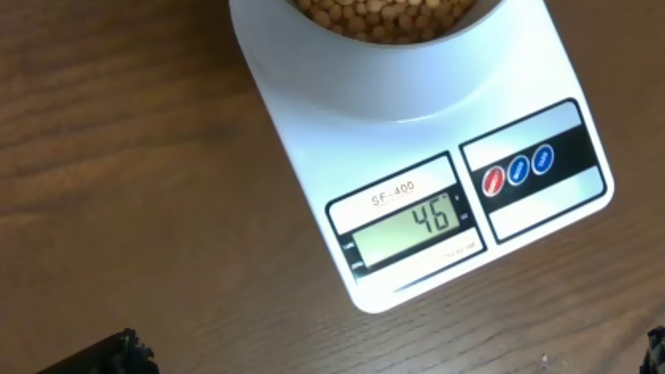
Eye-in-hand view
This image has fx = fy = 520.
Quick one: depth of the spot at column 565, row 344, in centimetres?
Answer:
26.9 cm
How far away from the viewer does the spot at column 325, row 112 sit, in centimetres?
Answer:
25.2 cm
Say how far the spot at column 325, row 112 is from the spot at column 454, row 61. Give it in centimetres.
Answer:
6.6 cm
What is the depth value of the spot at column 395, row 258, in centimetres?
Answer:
25.6 cm
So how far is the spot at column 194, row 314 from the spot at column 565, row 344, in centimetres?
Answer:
19.8 cm
